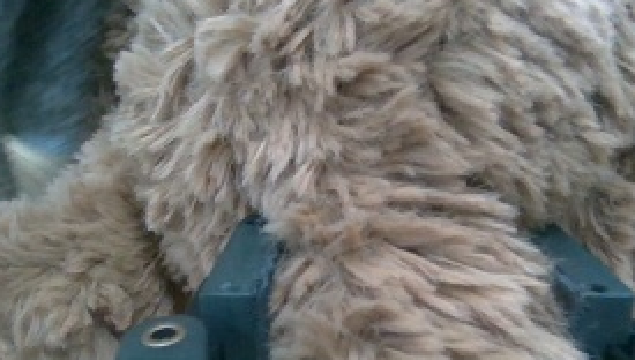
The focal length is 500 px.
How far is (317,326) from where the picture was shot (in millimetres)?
68

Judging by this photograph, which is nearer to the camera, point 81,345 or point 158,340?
point 158,340

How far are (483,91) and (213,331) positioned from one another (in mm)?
52

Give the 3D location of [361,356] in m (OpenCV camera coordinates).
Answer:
(0.006, 0.023, 0.065)

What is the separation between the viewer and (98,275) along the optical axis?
94 millimetres

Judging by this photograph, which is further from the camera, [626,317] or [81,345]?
[81,345]

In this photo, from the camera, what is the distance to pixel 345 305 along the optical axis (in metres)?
0.068

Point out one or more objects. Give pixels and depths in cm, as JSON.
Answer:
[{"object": "teddy bear", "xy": [405, 174], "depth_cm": 7.5}]

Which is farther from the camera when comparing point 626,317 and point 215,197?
point 215,197

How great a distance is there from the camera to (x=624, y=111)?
2.90 inches

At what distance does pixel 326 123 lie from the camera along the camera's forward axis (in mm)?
77

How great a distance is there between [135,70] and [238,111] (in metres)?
0.028

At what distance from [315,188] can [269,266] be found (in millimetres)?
14

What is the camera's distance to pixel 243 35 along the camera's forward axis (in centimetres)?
8.0

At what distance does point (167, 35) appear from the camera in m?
0.092

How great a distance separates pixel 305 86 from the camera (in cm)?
7.7

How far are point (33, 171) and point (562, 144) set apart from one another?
8.57 inches

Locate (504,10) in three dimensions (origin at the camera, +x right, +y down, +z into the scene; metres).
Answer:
(0.027, -0.024, 0.072)
